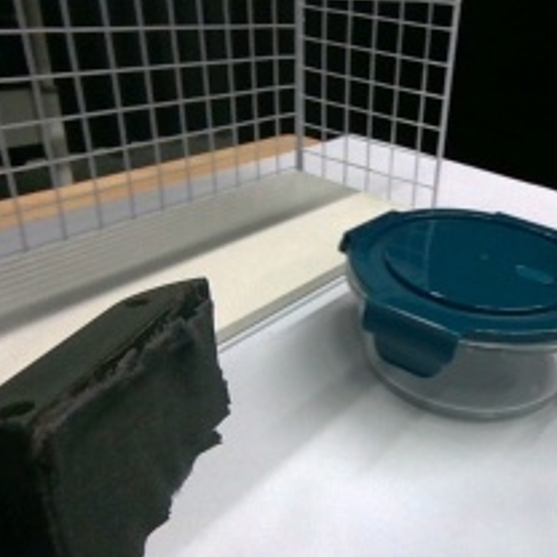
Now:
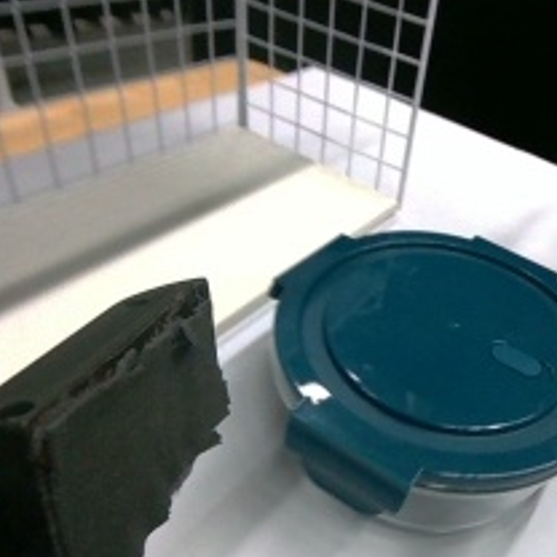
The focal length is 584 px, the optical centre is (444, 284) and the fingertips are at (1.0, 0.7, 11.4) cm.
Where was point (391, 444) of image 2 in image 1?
[443, 315]
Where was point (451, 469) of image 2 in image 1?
[490, 328]
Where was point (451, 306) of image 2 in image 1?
[481, 247]
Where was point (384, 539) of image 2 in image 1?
[439, 425]
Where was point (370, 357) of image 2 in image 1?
[422, 272]
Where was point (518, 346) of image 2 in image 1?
[535, 268]
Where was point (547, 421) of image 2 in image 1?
out of view
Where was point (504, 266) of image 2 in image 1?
[522, 229]
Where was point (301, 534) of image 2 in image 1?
[372, 421]
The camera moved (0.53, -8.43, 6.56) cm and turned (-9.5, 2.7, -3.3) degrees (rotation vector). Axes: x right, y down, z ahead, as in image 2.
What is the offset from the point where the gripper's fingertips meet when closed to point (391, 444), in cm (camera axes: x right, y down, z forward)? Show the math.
In image 1: (443, 315)
Lens distortion: small
Without the rotation = (443, 315) rotated by (9.5, -2.7, 3.3) degrees = (416, 217)
Parallax in y = 217 - 444 = -227 px
Pixels from centre = 217 - 284 = -67 px
Depth = (focal length * move down - pixels from centre * move ahead) / parallax = (584 * (-8.43) - (-67) * 6.56) / (-227) = (-4923.12 - (-439.52)) / (-227) = -4483.6 / (-227) = 19.8 cm
Right of the camera = (x - centre x) * depth / focal length = (391 - 444) * 19.8 / 584 = -1.8 cm
Down from the camera = (y - centre y) * depth / focal length = (444 - 284) * 19.8 / 584 = 5.4 cm
From the fingertips = (right, down, depth) - fingertips = (-1.8, 5.4, 19.8) - (1.0, 0.7, 11.4) = (-2.8, 4.7, 8.4) cm
Would the fingertips close on that exact spot? no
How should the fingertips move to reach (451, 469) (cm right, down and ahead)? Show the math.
In image 1: (490, 328)
Lens distortion: small
Without the rotation = (490, 328) rotated by (9.5, -2.7, 3.3) degrees = (463, 233)
Parallax in y = 233 - 469 = -236 px
Pixels from centre = 233 - 284 = -51 px
Depth = (focal length * move down - pixels from centre * move ahead) / parallax = (584 * (-8.43) - (-51) * 6.56) / (-236) = (-4923.12 - (-334.56)) / (-236) = -4588.56 / (-236) = 19.4 cm
Right of the camera = (x - centre x) * depth / focal length = (451 - 444) * 19.4 / 584 = 0.2 cm
Down from the camera = (y - centre y) * depth / focal length = (469 - 284) * 19.4 / 584 = 6.1 cm
From the fingertips = (right, down, depth) - fingertips = (0.2, 6.1, 19.4) - (1.0, 0.7, 11.4) = (-0.8, 5.4, 8.0) cm
Would the fingertips close on that exact spot? no
